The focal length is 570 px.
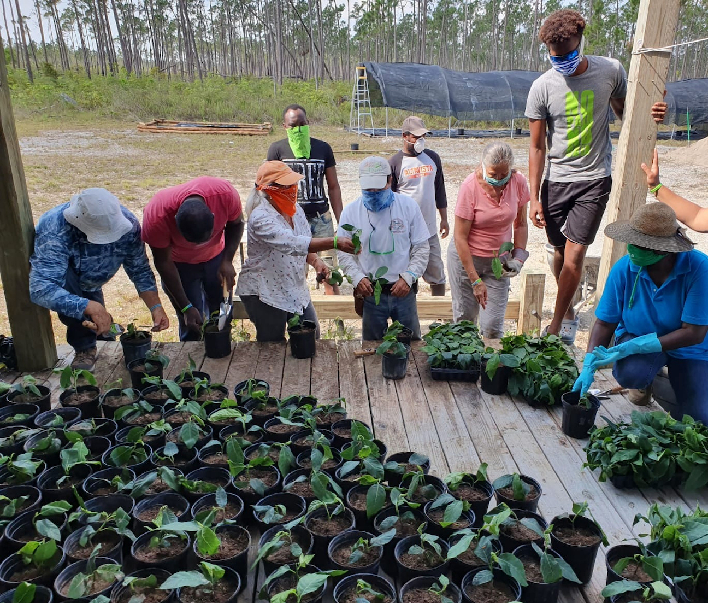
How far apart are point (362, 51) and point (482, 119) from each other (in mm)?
27345

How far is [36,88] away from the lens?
21562mm

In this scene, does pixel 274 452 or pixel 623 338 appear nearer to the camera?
pixel 274 452

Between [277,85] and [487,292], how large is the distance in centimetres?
2404

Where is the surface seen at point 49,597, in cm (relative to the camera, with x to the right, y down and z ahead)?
(-87, 84, 162)

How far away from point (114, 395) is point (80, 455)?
0.70m

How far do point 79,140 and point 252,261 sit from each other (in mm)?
14515

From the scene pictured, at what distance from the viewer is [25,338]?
3.30 metres

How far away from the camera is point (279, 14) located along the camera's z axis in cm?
2745

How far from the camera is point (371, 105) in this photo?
1669cm

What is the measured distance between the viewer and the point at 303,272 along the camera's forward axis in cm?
355

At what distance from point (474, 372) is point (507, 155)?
4.48 ft

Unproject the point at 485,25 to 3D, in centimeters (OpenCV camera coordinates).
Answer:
(957, -2001, 4128)

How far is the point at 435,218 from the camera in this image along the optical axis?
4402mm

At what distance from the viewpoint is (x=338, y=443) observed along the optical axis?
2.47 meters

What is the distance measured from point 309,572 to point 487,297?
101 inches

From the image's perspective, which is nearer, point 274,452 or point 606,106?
point 274,452

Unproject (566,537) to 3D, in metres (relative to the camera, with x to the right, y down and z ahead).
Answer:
(0.71, 0.79, 1.91)

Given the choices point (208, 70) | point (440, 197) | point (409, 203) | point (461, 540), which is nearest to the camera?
point (461, 540)

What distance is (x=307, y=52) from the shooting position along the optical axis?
35.2 metres

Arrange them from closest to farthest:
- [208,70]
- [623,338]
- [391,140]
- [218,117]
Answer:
[623,338]
[391,140]
[218,117]
[208,70]

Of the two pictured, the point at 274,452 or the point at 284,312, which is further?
the point at 284,312

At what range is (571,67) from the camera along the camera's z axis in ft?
11.0
